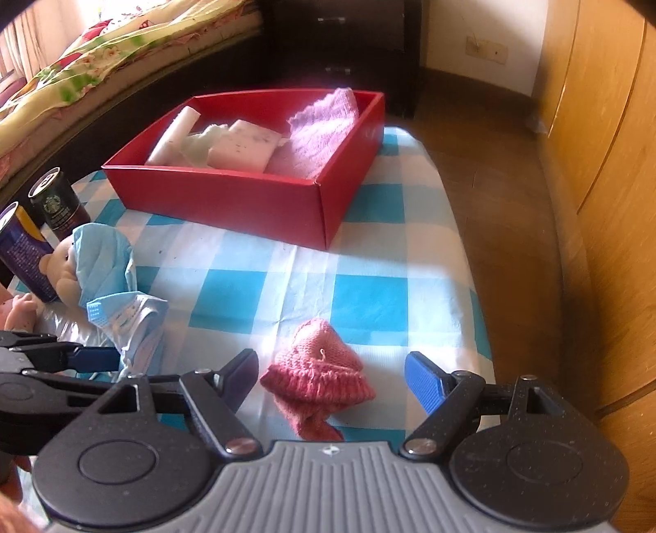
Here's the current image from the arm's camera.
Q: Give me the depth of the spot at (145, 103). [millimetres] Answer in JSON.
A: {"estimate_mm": 566}
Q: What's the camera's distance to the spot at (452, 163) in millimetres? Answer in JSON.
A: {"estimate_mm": 767}
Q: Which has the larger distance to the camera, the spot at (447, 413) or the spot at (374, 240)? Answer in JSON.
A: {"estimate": "spot at (374, 240)"}
